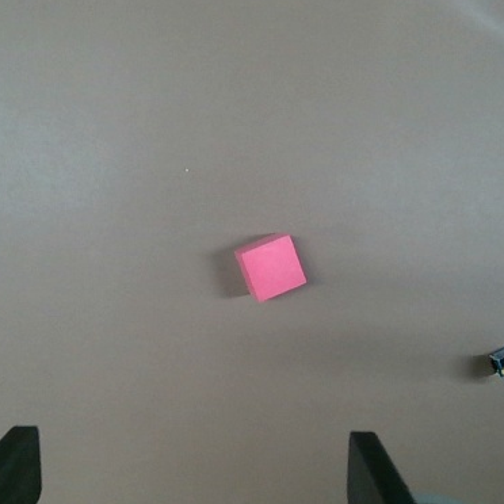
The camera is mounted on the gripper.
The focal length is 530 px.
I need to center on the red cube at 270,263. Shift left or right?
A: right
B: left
A
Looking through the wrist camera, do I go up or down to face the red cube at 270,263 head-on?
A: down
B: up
B
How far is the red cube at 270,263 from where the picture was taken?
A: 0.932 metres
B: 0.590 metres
B
